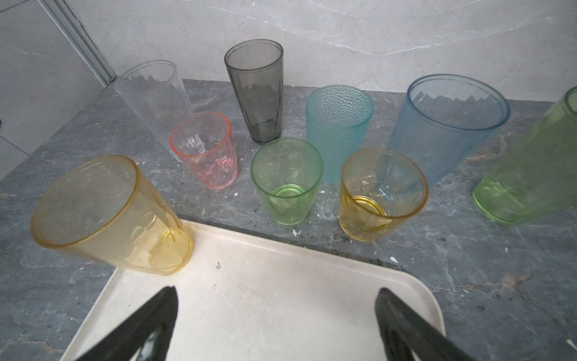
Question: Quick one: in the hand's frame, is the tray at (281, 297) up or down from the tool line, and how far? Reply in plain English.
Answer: Looking through the wrist camera, the vertical separation between the gripper's forward line and the tray at (281, 297) is 13.2 centimetres down.

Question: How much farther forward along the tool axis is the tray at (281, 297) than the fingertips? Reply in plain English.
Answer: For the fingertips to be even with the tray at (281, 297), the arm must advance 9.4 centimetres.

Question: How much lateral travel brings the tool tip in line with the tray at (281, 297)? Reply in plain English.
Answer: Taken left-right from the claw, the tray at (281, 297) is located 0.3 centimetres right.

